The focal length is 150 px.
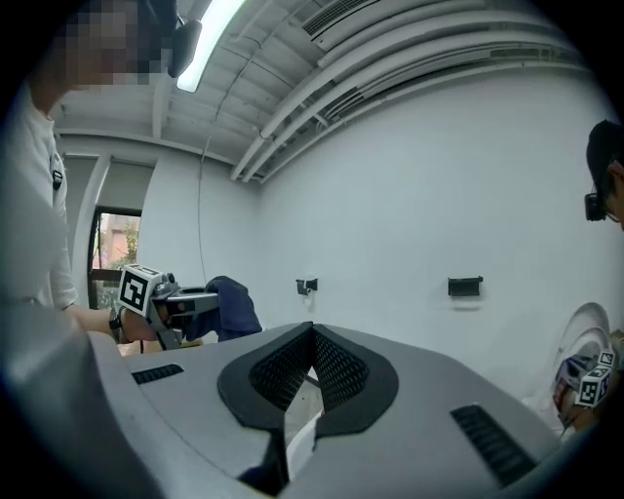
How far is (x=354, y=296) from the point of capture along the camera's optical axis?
100.8 cm

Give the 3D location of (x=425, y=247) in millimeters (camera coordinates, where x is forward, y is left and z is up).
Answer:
(726, -636, 22)

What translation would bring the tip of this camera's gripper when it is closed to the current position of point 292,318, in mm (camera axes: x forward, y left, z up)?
(1326, 217, -645)

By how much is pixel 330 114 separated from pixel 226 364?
1741mm

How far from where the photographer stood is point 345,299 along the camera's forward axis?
1054mm

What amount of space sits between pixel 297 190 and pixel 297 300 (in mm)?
1179

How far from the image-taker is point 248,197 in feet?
6.77

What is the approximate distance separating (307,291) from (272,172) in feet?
5.44

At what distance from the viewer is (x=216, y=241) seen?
167.7 cm

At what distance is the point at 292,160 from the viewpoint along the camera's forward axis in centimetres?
170.3

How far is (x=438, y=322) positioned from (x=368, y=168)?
3.732ft

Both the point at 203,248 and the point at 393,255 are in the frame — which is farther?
the point at 203,248

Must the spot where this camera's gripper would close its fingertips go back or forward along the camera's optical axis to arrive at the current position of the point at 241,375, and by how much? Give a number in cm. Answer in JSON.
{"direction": "back", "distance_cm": 6.0}

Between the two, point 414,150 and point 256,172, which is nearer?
point 414,150

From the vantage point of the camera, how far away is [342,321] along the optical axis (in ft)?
3.45

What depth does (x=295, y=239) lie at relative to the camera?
1.50 metres

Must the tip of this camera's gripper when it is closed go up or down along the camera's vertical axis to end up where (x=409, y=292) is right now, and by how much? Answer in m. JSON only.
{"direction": "down", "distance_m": 0.195}

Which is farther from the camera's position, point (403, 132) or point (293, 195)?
point (293, 195)

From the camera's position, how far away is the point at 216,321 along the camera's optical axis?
233 millimetres

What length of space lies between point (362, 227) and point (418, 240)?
1.278 ft

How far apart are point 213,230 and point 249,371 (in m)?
2.08

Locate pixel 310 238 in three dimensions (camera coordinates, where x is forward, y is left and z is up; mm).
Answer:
(1358, 38, 117)

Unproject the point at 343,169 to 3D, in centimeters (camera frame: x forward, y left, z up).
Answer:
(116.4, -25.1, 71.0)

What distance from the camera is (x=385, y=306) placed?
850mm

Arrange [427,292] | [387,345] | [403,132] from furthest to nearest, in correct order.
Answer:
[403,132]
[427,292]
[387,345]

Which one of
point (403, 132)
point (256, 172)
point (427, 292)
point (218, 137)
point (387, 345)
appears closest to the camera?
point (387, 345)

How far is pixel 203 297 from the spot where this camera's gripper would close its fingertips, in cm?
21.6
